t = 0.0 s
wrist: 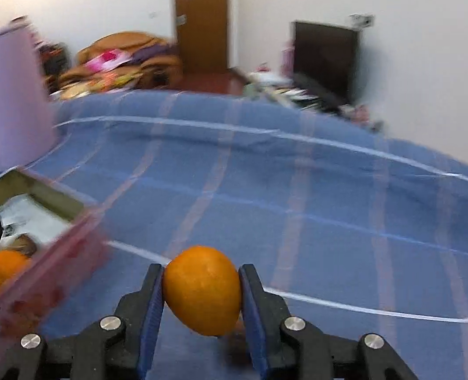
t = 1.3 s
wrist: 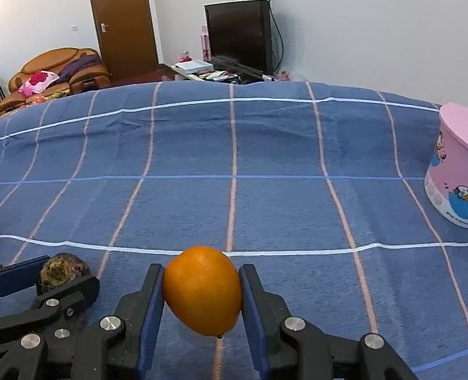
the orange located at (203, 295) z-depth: 3.8 inches.
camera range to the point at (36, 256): 6.8 inches.
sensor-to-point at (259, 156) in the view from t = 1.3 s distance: 10.5 inches.
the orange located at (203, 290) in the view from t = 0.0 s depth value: 3.8 inches.
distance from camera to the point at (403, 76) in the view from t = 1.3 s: 32.2 inches.
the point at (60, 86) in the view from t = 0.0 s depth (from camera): 104.6 inches.
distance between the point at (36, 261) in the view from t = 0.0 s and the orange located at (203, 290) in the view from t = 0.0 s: 4.6 inches.
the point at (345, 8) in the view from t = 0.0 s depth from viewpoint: 52.6 inches.
